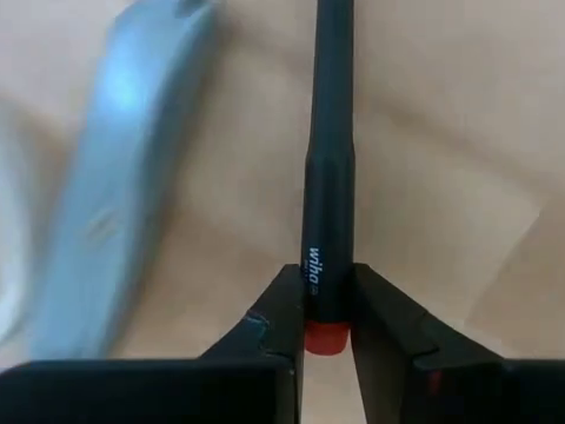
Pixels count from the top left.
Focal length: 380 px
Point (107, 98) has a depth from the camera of 115 mm.
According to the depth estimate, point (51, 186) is 146 mm from the camera.
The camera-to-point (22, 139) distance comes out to 146 mm.
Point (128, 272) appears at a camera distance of 129 mm.
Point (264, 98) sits 118 mm from the camera.
